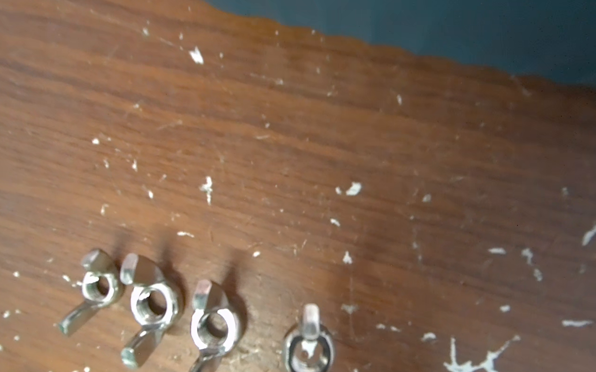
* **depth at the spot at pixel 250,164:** 13.0 cm.
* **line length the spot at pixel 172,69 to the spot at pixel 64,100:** 5.3 cm.
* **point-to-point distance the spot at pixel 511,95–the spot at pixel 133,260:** 15.3 cm.
